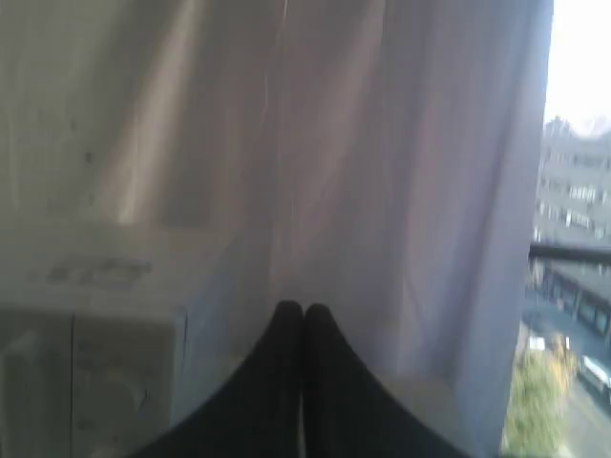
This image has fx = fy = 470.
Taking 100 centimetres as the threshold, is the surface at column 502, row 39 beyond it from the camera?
No
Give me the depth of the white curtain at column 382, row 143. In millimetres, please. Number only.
730
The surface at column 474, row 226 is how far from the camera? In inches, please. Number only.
29.4
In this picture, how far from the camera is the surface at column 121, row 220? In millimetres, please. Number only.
781
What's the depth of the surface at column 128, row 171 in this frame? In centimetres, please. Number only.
77.5
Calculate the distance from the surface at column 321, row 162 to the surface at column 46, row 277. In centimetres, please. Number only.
41.6
